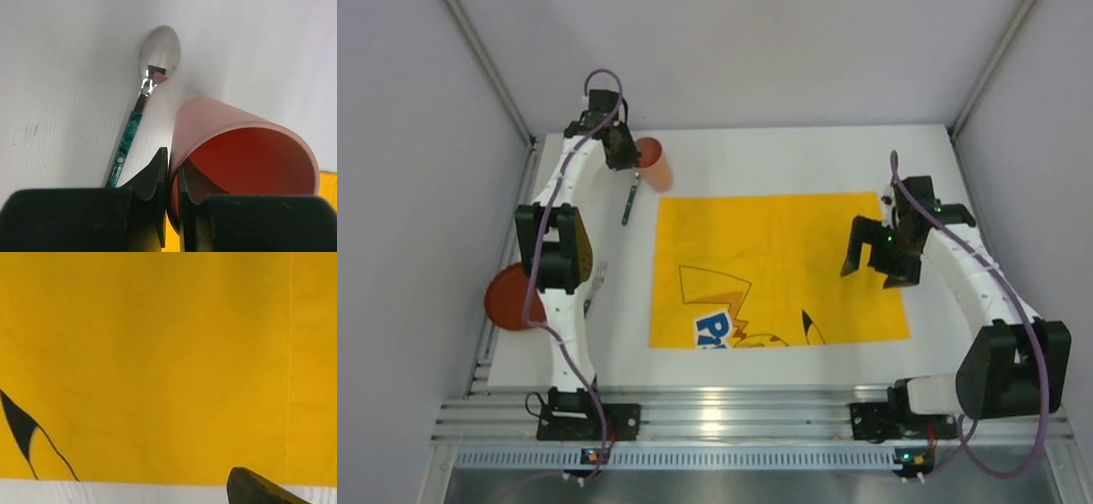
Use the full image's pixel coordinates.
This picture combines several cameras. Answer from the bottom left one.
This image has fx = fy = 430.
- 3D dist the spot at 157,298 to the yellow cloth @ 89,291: 0.036 metres
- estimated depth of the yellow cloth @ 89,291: 0.229 metres
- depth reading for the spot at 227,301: 0.220 metres
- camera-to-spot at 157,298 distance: 0.225 metres
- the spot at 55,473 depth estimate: 0.299 metres
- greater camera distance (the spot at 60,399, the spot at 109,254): The spot at 60,399
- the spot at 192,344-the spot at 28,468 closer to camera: The spot at 192,344
